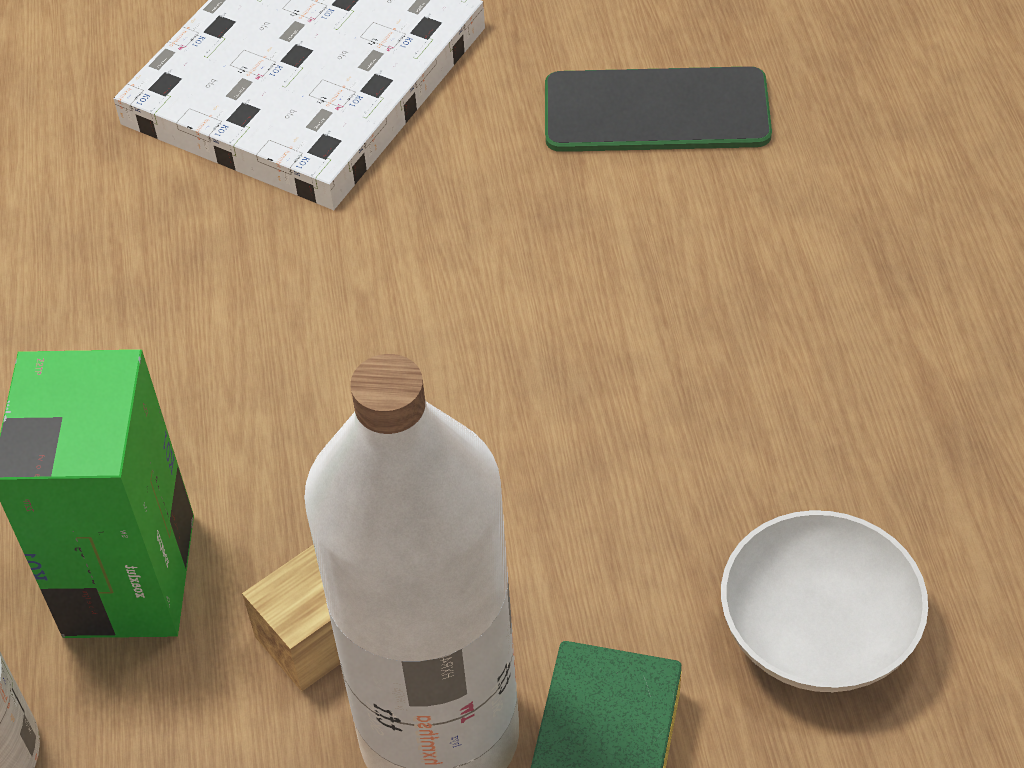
more distant of the box @ [298, 84] / the point at [510, 555] = the box @ [298, 84]
depth to the bottle @ [416, 577] = 80.9 cm
the phone @ [657, 109] depth estimate = 129.1 cm
the bowl @ [824, 600] to the box @ [298, 84] straight line = 52.3 cm
camera range to the bowl @ [824, 600] = 105.2 cm
the point at [77, 583] camera depth = 101.2 cm
closest between the point at [95, 517] and the point at [448, 39] = the point at [95, 517]
